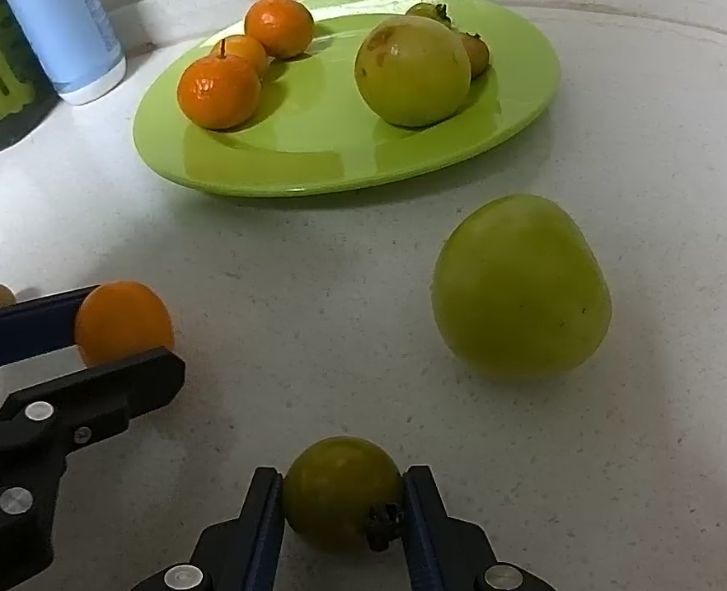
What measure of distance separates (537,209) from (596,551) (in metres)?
0.09

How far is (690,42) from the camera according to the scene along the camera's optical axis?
10.74 inches

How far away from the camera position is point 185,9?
336 millimetres

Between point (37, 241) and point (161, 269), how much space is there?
0.10 metres

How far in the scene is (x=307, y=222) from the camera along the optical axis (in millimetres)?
197

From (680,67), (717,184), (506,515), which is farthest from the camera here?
(680,67)

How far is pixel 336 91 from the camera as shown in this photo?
25.0 centimetres

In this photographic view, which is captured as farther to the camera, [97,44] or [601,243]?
[97,44]

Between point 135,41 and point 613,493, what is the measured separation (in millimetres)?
441

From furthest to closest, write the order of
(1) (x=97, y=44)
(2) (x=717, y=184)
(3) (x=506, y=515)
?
(1) (x=97, y=44) > (2) (x=717, y=184) > (3) (x=506, y=515)

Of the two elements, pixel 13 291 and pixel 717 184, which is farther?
pixel 13 291

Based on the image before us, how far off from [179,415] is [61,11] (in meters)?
0.29

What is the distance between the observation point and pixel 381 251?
0.597ft

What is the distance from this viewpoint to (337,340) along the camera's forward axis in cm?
16.1

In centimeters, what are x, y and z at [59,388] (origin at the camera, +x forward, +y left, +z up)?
(10.6, 7.4, -2.1)

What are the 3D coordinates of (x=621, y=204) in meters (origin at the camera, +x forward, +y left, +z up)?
(0.182, -0.102, 0.038)

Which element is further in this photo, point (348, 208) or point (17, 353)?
point (348, 208)

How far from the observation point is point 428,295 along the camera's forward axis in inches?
6.57

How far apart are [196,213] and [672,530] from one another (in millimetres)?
212

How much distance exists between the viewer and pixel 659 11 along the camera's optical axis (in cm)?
29.0

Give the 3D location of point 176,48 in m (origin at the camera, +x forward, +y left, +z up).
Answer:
(0.351, 0.144, 0.200)

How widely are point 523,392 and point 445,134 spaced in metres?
0.11

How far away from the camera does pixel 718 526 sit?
0.347 feet
